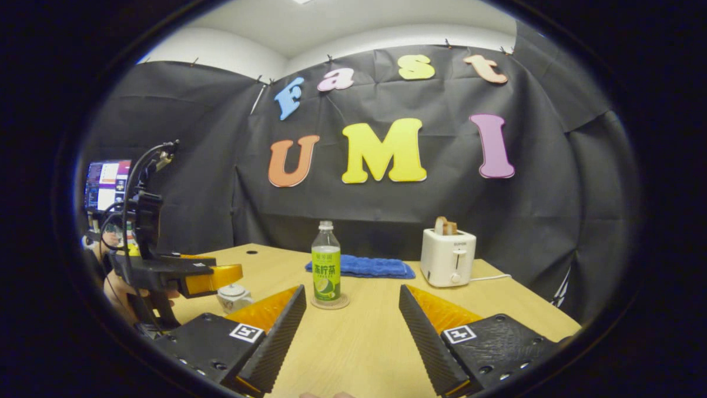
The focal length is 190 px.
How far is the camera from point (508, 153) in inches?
21.45

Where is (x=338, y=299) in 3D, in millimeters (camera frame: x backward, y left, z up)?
(-379, 35, -263)

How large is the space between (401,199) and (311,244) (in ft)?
1.536

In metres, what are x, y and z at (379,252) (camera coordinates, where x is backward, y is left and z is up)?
(-0.742, -0.106, -0.249)

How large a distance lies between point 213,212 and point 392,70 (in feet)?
4.532

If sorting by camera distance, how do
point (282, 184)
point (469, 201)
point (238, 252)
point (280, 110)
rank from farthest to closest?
point (280, 110) > point (282, 184) > point (238, 252) > point (469, 201)

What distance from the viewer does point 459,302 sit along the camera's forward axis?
1.104 ft

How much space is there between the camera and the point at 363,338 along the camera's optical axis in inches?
9.76

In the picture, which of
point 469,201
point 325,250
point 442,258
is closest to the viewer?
point 325,250

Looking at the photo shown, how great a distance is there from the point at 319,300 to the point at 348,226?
1.451 feet

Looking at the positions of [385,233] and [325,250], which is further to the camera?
[385,233]

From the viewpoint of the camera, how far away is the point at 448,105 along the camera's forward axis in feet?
2.200

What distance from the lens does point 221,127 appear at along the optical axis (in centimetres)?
97.5

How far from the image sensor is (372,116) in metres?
0.793

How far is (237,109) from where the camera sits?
105.4 centimetres

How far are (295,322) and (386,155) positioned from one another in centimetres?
74.4

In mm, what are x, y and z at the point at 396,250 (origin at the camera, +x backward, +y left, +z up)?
(-719, -173, -233)

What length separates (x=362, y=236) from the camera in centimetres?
76.5

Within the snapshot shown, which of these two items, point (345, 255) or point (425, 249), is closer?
point (425, 249)

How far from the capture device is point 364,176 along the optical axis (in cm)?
78.8

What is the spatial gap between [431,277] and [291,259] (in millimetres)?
535

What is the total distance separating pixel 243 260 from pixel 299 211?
37.2 centimetres

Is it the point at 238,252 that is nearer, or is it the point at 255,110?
the point at 238,252
